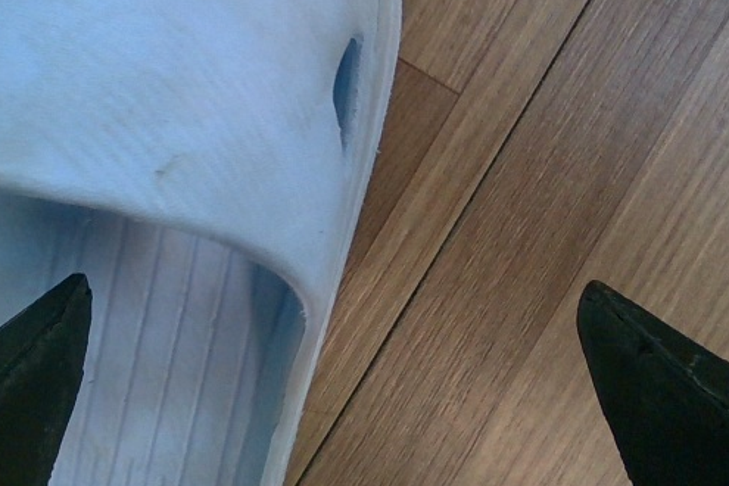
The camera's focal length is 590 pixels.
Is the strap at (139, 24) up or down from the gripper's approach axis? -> up
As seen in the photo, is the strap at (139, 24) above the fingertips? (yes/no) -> yes
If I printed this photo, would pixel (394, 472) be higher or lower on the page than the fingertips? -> lower
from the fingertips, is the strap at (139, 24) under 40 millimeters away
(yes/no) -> no
